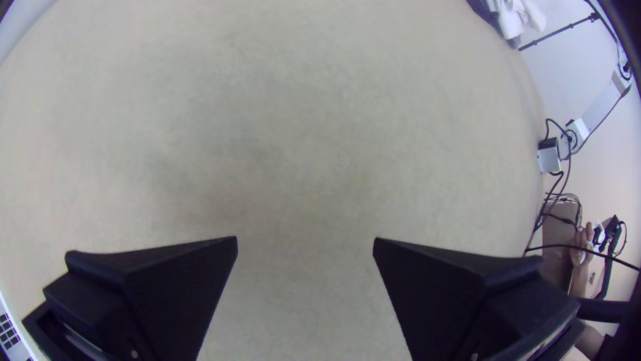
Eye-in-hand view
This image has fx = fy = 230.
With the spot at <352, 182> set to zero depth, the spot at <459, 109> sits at 47 mm.
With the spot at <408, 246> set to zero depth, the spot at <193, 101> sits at 65 mm.
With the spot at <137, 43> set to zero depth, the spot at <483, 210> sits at 86 mm.
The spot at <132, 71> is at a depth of 132 mm.
